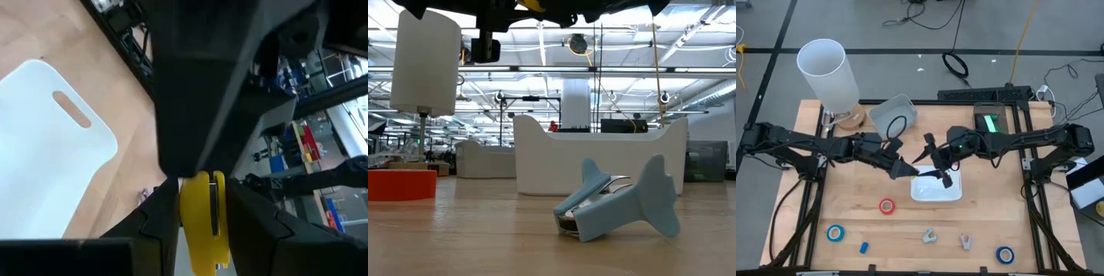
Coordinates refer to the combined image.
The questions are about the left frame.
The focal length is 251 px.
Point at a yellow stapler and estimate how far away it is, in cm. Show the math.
Pixel: (198, 220)
Edge pixels: (183, 226), (227, 223)
Size in the image = √((227 − 183)² + (226 − 223)²) = 44 px
Actual size ≈ 1.6 cm
Distance = focal length × actual size / size in the image = 251 × 1.6 / 44 = 9.1 cm
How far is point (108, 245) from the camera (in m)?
0.036
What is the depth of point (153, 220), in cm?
6.8
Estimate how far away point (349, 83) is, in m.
0.525
